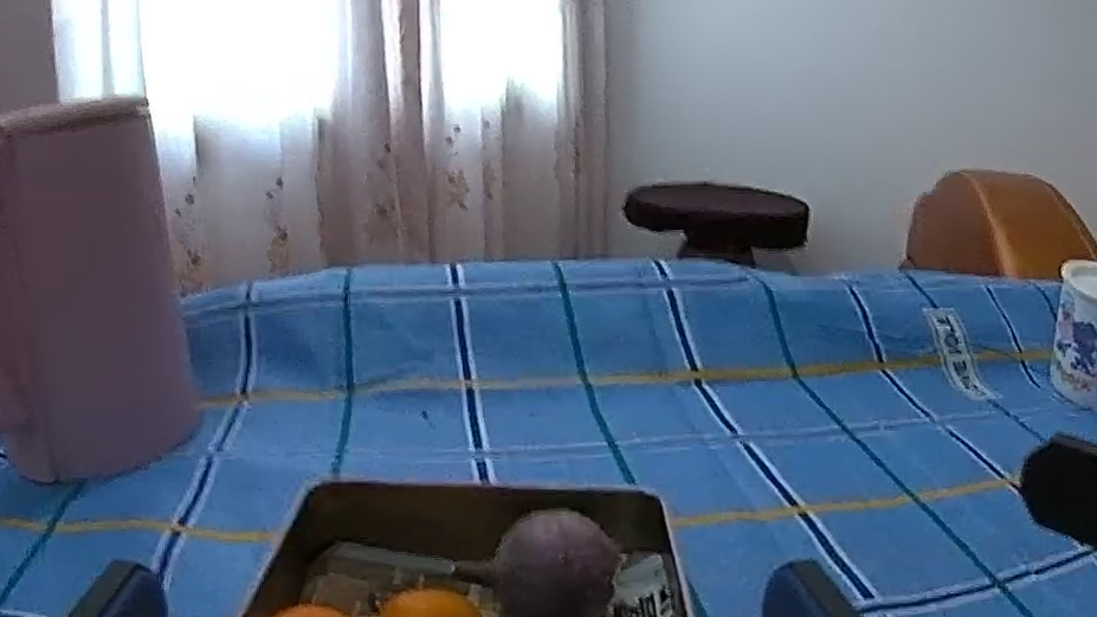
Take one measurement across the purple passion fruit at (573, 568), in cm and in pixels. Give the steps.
Actual span ≈ 4.9 cm
Endpoints: (490, 580), (623, 561)
Apparent span = √((623 - 490)² + (580 - 561)²) = 134 px
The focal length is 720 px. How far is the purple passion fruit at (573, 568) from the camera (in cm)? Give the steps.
Distance from the camera = focal length × actual span / apparent span = 720 × 4.9 / 134 = 26.3 cm
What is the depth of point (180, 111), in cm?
108.4
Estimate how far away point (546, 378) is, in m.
0.477
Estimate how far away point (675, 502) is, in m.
0.350
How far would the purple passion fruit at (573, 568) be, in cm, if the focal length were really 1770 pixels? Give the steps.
Distance from the camera = focal length × actual span / apparent span = 1770 × 4.9 / 134 = 64.7 cm
